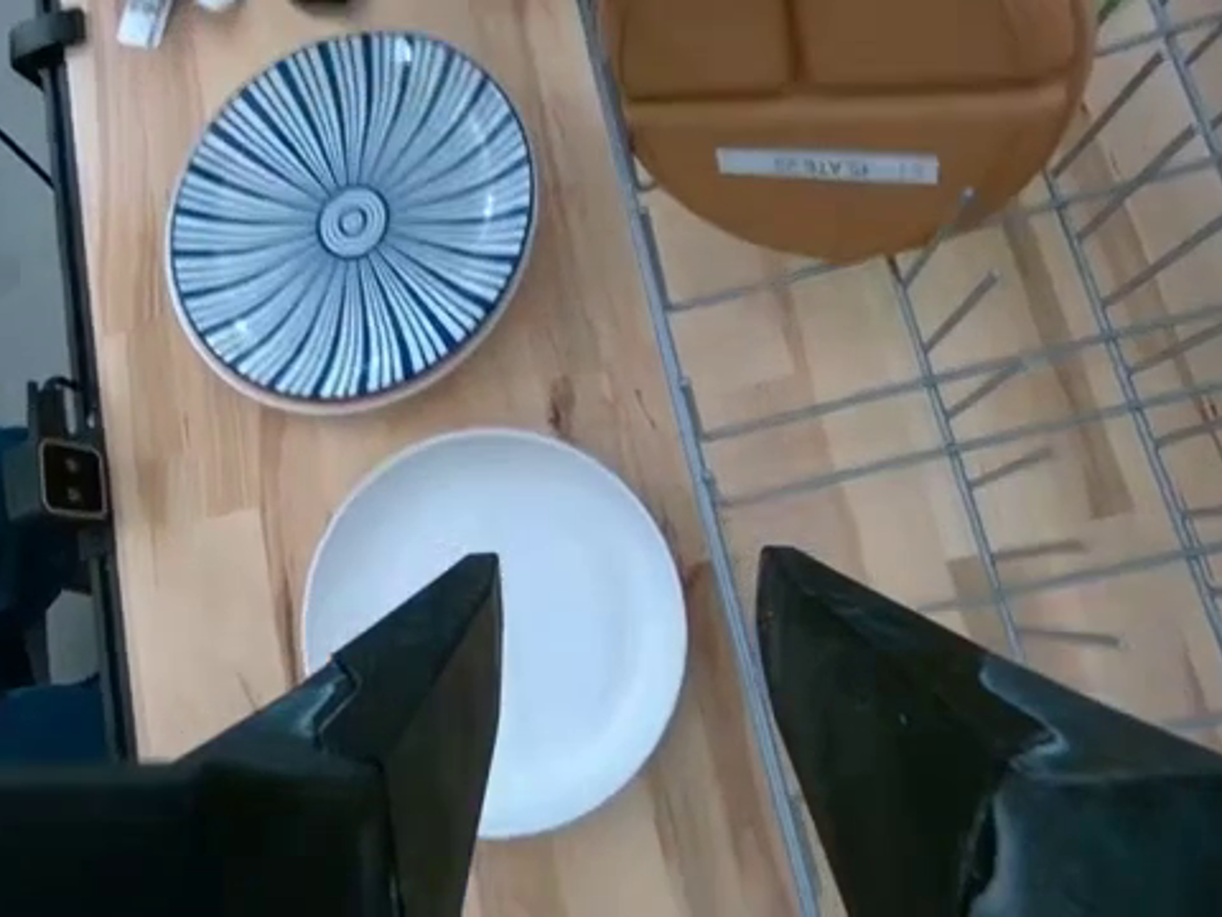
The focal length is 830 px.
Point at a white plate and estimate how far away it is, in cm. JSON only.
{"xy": [502, 492], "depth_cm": 43.7}
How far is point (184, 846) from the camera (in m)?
0.036
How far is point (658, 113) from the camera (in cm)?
33.0
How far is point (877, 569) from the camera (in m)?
0.401
